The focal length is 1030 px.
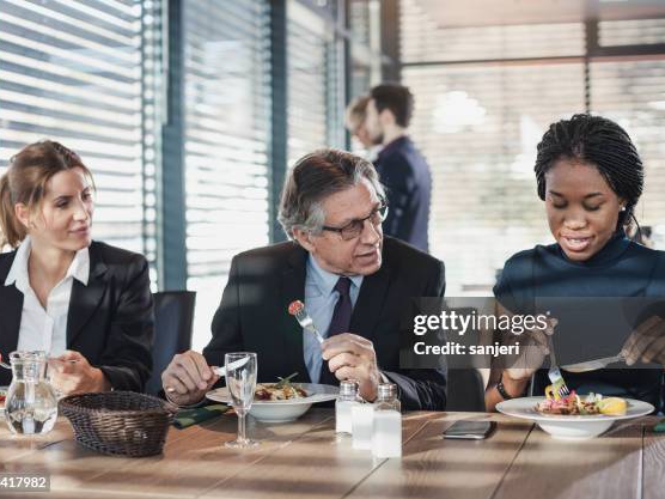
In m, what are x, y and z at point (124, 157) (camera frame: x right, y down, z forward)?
(-0.78, -0.35, 3.85)

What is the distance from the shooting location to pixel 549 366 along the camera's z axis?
7.00 ft

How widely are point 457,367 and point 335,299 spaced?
0.31 meters

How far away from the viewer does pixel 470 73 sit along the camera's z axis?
6.90 metres

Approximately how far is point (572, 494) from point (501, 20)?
5911 mm

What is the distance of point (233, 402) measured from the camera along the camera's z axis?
65.9 inches

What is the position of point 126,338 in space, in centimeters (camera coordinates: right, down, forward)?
(-51, 22, 253)

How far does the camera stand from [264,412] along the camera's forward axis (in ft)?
6.19

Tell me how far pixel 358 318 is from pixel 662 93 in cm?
477

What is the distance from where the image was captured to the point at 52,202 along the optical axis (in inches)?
101

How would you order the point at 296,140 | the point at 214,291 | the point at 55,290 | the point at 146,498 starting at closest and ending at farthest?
1. the point at 146,498
2. the point at 55,290
3. the point at 214,291
4. the point at 296,140

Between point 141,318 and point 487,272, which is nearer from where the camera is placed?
point 141,318

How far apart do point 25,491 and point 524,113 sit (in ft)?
18.9

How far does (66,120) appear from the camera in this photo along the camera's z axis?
11.3 feet

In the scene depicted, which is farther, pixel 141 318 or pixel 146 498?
pixel 141 318

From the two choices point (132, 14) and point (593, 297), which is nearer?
point (593, 297)

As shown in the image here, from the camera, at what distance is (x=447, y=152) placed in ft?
22.8

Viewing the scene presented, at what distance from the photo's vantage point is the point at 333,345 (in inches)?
72.6

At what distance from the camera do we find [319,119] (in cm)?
627

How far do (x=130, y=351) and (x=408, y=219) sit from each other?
8.49ft

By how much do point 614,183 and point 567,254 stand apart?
0.18 m

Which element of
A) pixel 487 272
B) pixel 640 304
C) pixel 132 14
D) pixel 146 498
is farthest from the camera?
pixel 487 272

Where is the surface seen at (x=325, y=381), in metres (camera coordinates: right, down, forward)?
(-0.01, 0.29, 2.26)
